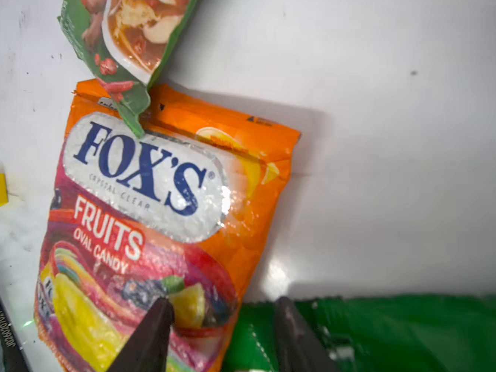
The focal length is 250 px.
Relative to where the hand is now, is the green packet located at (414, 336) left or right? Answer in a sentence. To grasp the green packet located at (414, 336), the jaws have to slide right.
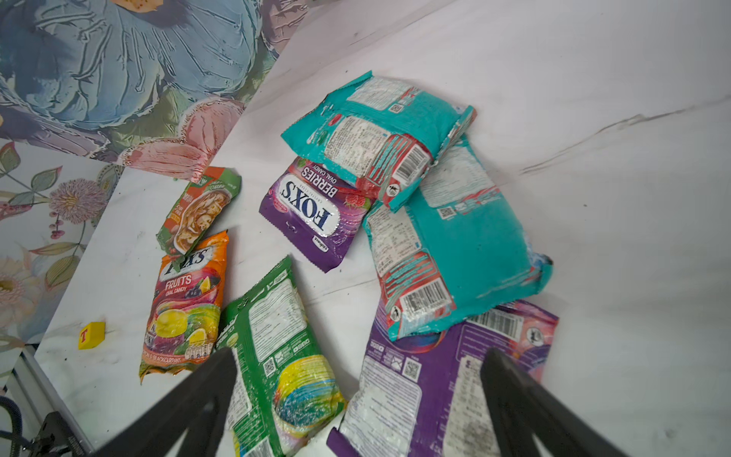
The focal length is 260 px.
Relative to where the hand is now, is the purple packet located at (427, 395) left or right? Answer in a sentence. To grasp the purple packet located at (427, 395), the jaws have to slide right.
